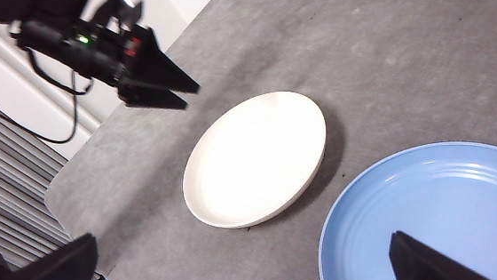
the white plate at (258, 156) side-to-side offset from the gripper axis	2 centimetres to the right
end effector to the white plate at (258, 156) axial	36 centimetres
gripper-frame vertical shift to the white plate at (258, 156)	12 centimetres down
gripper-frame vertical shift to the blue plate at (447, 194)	9 centimetres down
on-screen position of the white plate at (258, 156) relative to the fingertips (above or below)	above
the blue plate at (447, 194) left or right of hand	right
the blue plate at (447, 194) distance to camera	36 centimetres
